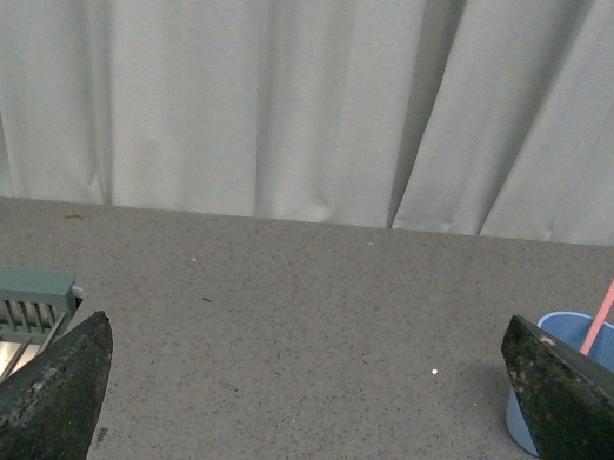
For alignment with the cup @ (576, 355), would you move the gripper left or right?
Answer:
Right.
